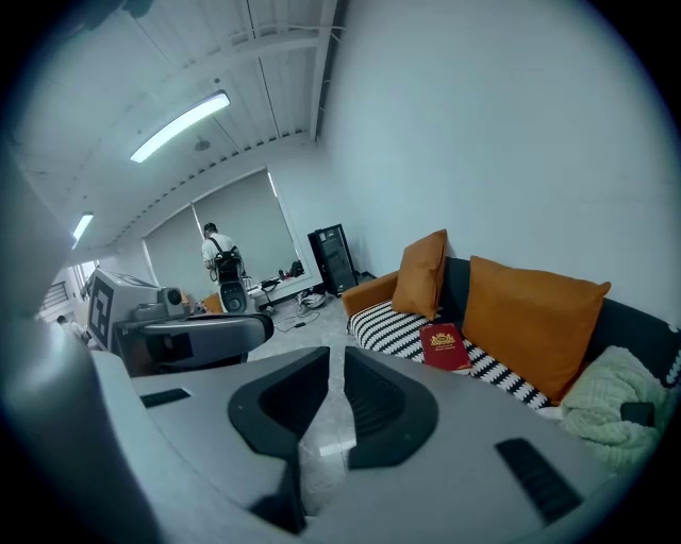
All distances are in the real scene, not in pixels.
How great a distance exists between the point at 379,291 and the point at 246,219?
2.673 metres

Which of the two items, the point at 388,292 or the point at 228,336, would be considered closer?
the point at 228,336

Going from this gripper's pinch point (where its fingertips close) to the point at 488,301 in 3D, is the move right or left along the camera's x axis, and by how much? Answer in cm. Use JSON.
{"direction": "right", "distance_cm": 56.3}

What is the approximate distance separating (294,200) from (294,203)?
0.056 meters

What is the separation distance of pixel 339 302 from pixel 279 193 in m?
2.069

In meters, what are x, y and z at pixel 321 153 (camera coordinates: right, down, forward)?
(-0.341, -2.063, 2.455)

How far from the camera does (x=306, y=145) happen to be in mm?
2387

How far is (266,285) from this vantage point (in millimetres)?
2818

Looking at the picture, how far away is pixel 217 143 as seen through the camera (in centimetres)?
167.8

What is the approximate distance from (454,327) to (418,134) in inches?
41.49

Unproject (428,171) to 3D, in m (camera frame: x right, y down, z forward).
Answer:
(0.504, -0.578, 0.783)

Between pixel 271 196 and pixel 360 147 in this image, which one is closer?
pixel 360 147

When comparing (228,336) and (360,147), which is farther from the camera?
(360,147)

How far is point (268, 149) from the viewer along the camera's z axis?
228.6cm

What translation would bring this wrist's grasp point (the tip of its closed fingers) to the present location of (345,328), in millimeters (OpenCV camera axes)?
(48, 558, 1530)

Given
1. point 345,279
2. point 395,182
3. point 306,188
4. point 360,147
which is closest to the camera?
point 395,182

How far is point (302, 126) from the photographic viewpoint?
218.2cm

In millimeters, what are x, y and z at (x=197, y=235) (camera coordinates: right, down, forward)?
(-2721, -673, 2417)

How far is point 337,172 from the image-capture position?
2222 millimetres

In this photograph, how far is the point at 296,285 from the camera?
2.851 meters

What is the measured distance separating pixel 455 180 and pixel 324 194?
2.311 meters

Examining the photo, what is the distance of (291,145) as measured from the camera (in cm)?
234.0

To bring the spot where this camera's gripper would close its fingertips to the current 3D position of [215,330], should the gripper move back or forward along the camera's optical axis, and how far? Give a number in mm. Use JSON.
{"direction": "back", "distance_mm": 20}

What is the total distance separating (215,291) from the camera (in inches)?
103.93

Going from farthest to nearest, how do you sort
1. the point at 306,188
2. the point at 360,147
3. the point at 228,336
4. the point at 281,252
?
1. the point at 281,252
2. the point at 306,188
3. the point at 360,147
4. the point at 228,336

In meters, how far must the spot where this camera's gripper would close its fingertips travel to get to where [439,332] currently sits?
0.756

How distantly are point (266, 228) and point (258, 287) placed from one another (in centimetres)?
110.6
